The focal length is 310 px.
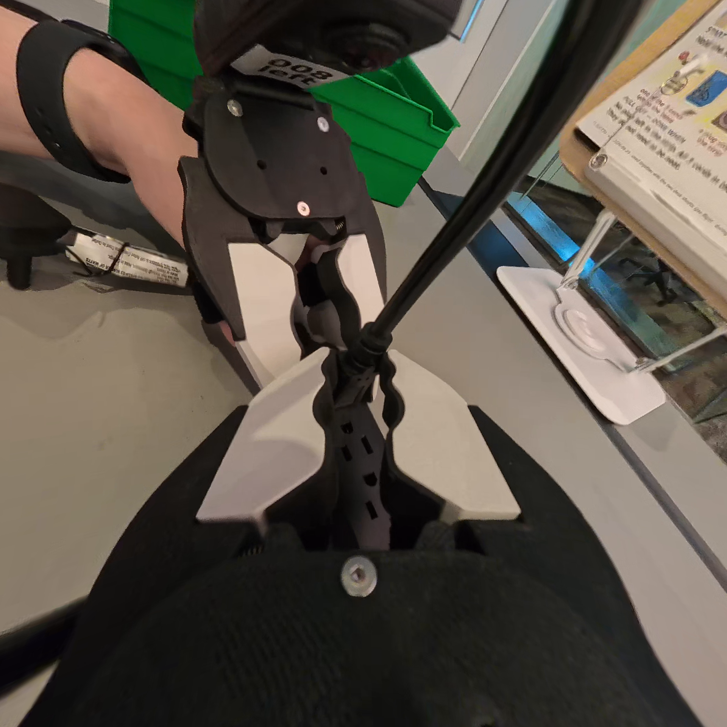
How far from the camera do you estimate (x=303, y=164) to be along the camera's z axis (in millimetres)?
138

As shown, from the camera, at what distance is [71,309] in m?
0.165

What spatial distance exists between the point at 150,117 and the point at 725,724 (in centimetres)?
45.9

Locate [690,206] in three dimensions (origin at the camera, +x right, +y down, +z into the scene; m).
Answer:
(0.256, -0.123, 0.239)

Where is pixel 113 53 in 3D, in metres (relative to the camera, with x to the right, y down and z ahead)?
(-0.128, -0.159, 0.156)

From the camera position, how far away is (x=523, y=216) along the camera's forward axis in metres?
2.964

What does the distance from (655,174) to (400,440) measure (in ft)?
1.115

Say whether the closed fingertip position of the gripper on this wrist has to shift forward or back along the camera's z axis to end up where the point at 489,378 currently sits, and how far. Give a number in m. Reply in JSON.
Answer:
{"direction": "forward", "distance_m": 0.125}

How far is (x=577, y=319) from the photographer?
0.383 metres

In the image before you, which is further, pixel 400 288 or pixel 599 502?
pixel 599 502

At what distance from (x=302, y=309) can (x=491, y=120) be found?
357.6cm

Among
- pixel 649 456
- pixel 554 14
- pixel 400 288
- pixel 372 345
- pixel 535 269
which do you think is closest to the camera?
pixel 400 288

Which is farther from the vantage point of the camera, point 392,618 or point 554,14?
point 554,14

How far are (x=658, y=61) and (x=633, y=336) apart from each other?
2867 mm

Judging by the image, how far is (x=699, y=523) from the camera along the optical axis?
0.893 feet

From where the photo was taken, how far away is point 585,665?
4.1cm

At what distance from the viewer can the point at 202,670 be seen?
0.041m

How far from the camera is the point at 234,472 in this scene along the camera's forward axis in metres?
0.072

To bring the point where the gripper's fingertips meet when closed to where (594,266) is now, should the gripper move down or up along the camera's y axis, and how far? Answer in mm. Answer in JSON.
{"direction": "up", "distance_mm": 925}

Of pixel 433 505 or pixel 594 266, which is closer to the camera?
pixel 433 505

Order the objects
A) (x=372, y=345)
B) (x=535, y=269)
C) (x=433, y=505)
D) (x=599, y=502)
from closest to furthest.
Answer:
(x=433, y=505), (x=372, y=345), (x=599, y=502), (x=535, y=269)

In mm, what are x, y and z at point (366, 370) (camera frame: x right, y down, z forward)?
(1, 3, 135)

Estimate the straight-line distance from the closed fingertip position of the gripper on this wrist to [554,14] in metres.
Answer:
3.774

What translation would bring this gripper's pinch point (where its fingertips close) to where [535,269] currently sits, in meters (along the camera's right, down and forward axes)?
(0.250, -0.130, 0.296)

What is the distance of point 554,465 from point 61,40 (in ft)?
1.273

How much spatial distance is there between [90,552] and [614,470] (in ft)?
1.180

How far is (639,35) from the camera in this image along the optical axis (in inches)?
113.23
